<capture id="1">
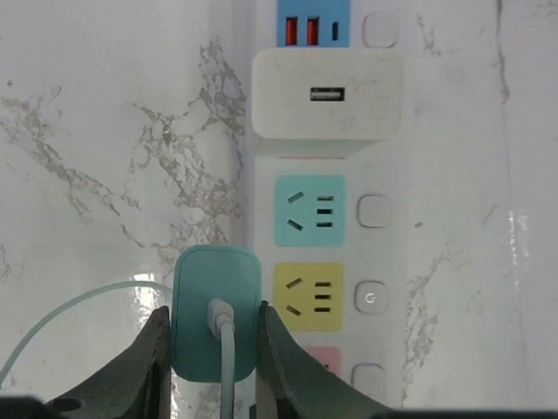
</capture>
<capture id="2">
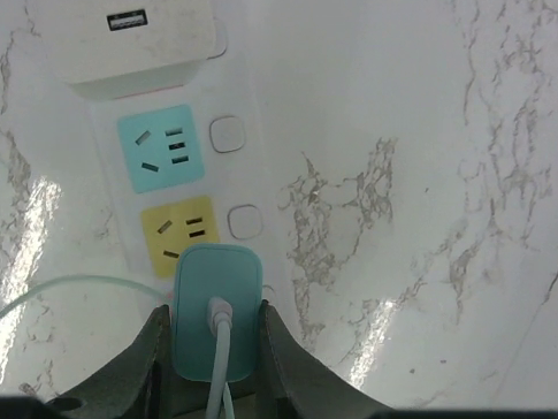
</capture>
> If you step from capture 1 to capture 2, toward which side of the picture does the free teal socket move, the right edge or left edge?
Left edge.
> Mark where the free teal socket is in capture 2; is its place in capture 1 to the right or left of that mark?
Right.
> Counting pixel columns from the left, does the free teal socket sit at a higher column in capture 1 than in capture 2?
Yes.
